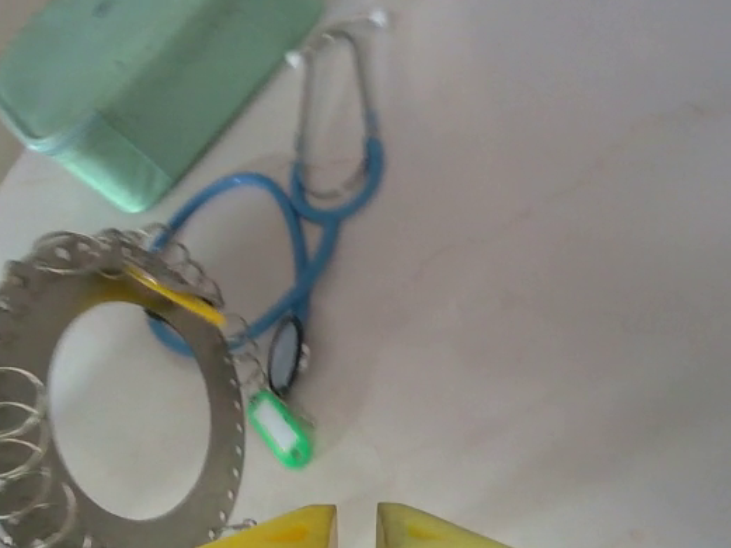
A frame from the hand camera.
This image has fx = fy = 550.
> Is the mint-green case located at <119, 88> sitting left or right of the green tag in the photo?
left
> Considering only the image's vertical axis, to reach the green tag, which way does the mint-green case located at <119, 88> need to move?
down
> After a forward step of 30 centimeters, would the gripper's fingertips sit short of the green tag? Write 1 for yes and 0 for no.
0
